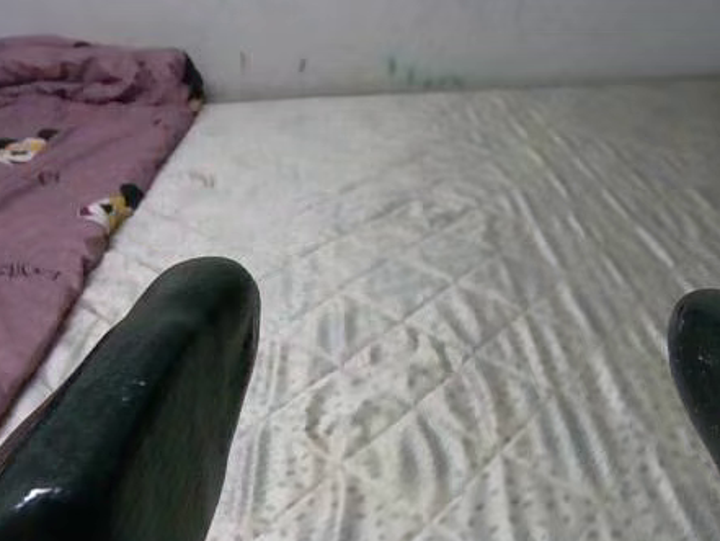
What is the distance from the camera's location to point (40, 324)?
0.769 meters

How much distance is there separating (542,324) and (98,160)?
0.758 meters

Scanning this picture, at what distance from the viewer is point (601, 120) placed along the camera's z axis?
1214 millimetres

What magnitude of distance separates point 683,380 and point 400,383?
571mm

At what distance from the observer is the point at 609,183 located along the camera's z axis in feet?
3.266

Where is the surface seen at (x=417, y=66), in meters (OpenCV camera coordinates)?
(0.121, -0.429, 1.386)

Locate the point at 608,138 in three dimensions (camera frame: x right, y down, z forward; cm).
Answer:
(44.3, -23.6, 114.5)

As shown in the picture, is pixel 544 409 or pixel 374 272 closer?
pixel 544 409

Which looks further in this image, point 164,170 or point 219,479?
point 164,170

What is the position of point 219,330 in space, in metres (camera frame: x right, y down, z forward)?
(-0.018, 0.008, 0.088)

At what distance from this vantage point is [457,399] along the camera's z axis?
0.631 meters

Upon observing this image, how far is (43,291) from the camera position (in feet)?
2.677

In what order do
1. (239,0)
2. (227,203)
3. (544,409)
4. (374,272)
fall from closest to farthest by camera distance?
(544,409) < (374,272) < (227,203) < (239,0)

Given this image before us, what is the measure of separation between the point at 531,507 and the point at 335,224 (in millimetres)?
514

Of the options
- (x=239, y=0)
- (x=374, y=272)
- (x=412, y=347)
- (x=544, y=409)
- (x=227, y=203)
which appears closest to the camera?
(x=544, y=409)

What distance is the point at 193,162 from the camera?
115.0 centimetres

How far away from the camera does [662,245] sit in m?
0.837

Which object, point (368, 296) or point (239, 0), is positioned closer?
point (368, 296)

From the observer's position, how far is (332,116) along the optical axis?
129.7 centimetres

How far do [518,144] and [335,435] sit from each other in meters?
0.710

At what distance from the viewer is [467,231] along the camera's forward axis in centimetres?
89.4

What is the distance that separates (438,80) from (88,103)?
26.99 inches

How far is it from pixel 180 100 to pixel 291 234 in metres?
0.514
